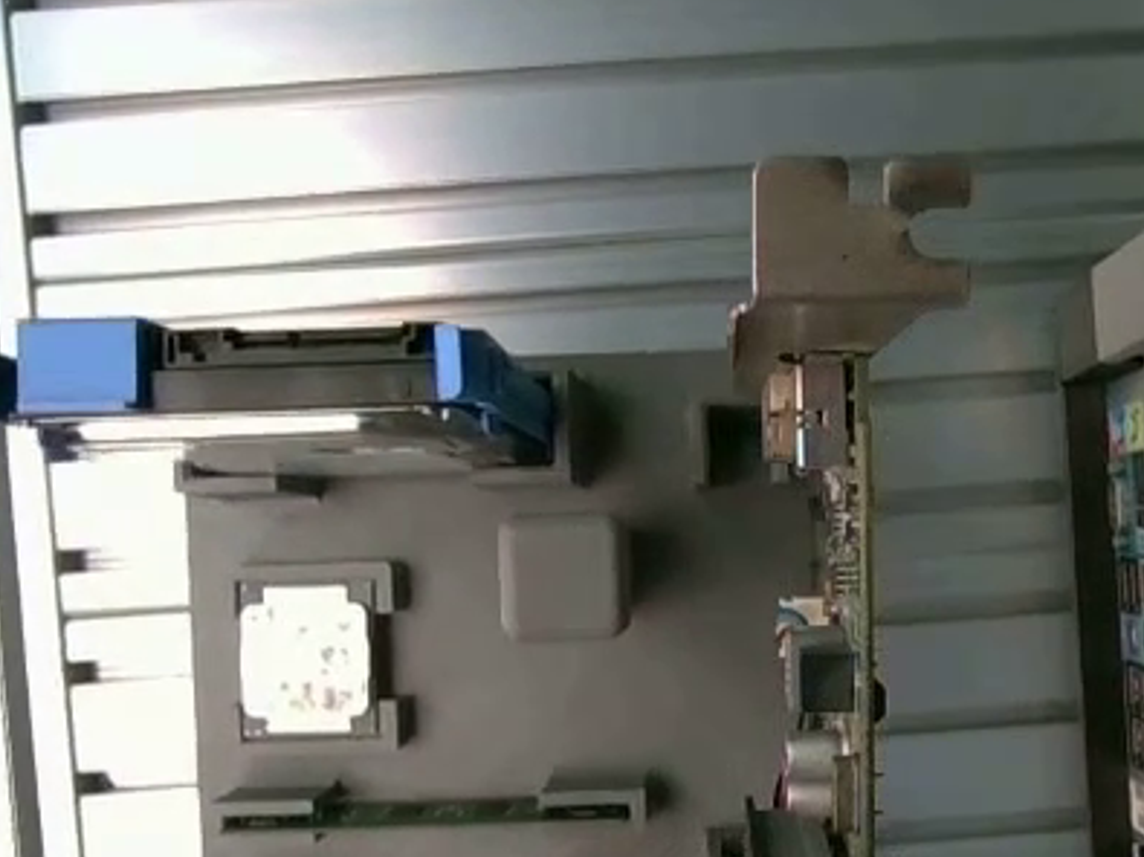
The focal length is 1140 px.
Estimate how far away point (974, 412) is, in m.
0.408
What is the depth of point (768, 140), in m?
0.404
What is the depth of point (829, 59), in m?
0.403
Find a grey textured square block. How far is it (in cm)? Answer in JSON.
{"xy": [560, 557], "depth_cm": 26.2}
